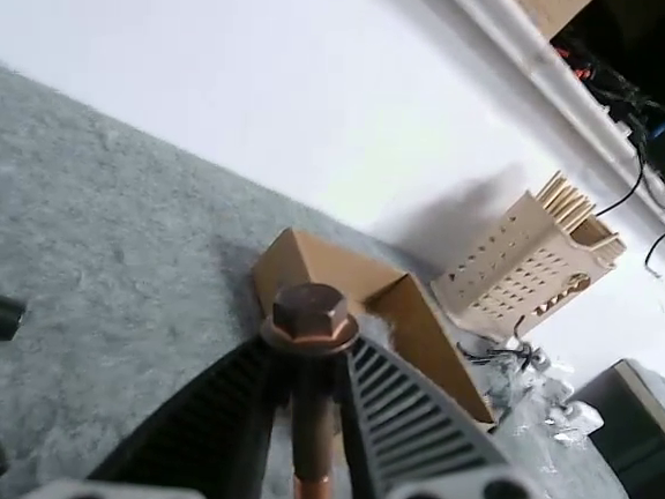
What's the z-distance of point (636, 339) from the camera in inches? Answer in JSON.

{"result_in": 50.0}

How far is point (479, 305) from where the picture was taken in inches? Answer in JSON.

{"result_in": 25.5}

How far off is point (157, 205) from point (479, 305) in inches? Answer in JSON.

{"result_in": 16.6}

